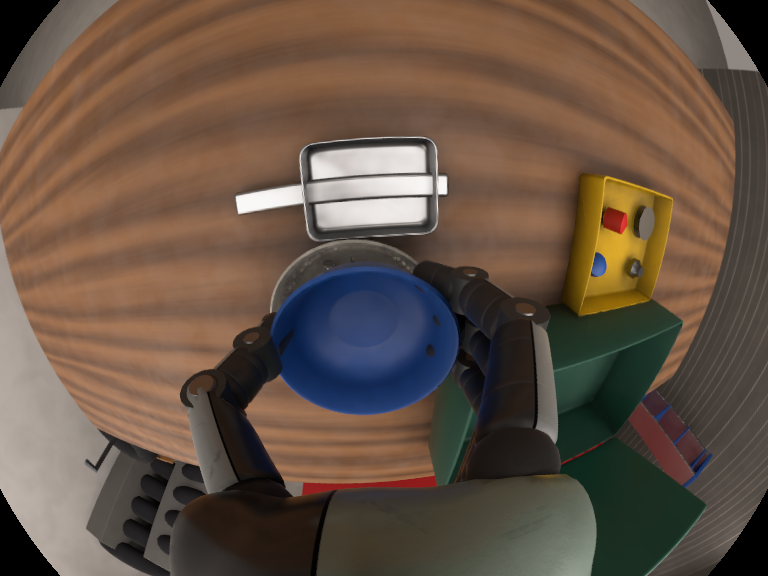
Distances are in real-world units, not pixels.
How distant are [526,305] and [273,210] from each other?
157mm

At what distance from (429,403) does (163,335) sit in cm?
28.4

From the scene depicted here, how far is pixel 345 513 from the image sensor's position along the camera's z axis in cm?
2.6

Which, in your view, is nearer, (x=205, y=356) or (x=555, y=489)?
(x=555, y=489)

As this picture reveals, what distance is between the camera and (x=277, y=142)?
140 millimetres

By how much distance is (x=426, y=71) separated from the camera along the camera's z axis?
0.13 m

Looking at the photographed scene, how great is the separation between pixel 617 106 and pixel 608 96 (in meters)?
0.01

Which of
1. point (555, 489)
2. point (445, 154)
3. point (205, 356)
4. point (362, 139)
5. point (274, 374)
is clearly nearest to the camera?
point (555, 489)

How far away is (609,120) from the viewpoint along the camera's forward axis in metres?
0.14

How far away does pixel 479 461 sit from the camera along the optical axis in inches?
1.47

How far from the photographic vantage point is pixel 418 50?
4.67 inches

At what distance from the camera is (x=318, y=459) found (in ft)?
0.96

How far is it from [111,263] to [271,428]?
0.26m

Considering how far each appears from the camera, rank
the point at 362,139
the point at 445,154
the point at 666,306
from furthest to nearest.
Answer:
the point at 666,306, the point at 445,154, the point at 362,139

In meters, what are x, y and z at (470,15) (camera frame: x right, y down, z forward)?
(0.061, -0.192, 0.104)

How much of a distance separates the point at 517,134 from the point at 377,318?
15.9 cm

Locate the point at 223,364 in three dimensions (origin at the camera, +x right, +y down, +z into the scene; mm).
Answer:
(-64, 30, 87)

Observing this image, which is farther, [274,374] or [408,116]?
[408,116]

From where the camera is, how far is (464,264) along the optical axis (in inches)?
7.34

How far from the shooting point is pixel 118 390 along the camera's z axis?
0.760 ft

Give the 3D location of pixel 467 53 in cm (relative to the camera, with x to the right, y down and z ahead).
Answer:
(5.6, -15.8, 11.9)

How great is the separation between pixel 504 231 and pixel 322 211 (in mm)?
131

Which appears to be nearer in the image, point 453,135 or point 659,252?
point 453,135
